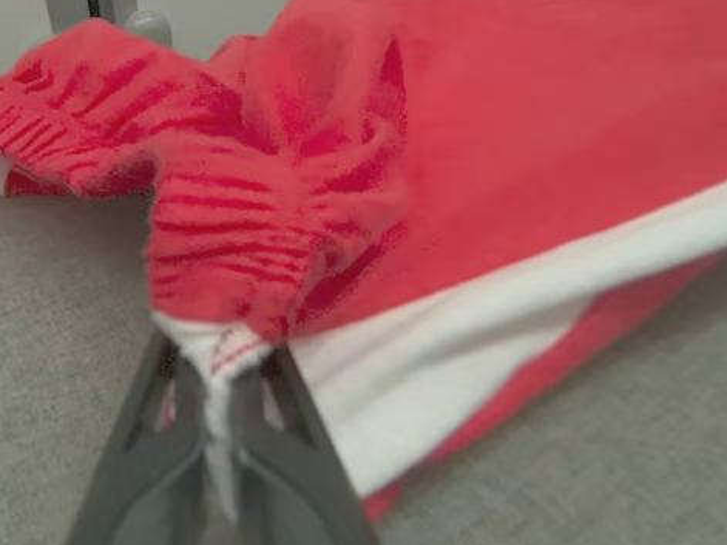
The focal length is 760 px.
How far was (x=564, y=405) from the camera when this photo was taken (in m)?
0.16

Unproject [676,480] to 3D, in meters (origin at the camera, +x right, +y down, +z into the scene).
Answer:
(0.057, 0.039, 0.150)

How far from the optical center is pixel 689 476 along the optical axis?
0.497ft

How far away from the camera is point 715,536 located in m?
0.14

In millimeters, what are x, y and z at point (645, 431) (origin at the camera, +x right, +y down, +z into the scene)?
(54, 31, 158)

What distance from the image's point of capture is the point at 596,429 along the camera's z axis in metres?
0.16

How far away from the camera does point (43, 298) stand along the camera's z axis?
0.563ft

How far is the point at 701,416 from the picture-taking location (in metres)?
0.16

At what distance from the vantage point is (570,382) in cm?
16.5

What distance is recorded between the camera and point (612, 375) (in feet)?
0.55

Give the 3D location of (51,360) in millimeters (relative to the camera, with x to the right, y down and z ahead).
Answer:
(-68, 19, 157)

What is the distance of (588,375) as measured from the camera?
167mm
